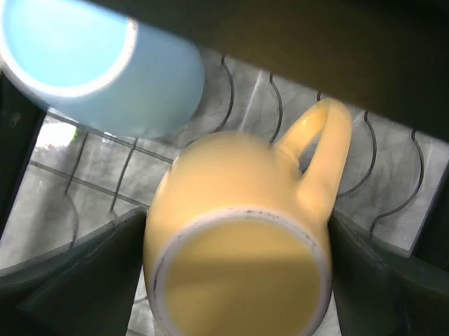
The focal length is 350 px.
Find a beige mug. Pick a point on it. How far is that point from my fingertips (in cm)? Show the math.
Where the fingertips would meet: at (235, 219), depth ≈ 14.9 cm
Beige mug: at (237, 250), depth ≈ 10.3 cm
Forward = object depth − fingertip depth = 10.3 − 14.9 = -4.6 cm
Right of the fingertips ≈ 0.2 cm
Down from the fingertips ≈ 0.4 cm
Total distance = √(forward² + right² + down²) = √((-4.6)² + 0.2² + 0.4²) = 4.6 cm
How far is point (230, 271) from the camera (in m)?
0.10
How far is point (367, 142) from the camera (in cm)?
26.0
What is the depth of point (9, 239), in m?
0.27
